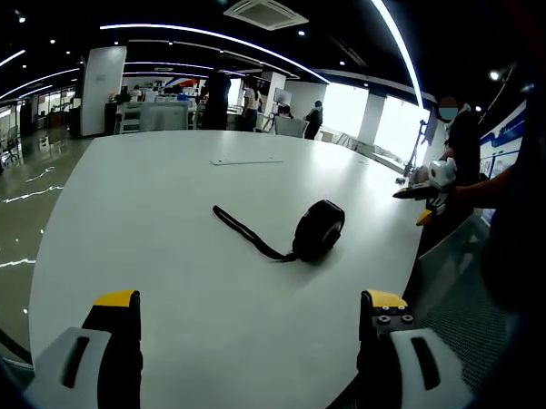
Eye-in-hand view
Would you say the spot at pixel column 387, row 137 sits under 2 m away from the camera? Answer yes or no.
No
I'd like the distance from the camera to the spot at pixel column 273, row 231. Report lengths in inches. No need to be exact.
Around 13 in
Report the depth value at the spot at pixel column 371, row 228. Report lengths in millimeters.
Around 432 mm
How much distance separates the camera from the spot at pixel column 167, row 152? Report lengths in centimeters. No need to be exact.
Around 58 cm
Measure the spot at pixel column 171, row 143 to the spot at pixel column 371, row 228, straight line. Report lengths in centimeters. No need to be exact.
Around 78 cm
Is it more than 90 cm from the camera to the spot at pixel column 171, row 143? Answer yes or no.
No
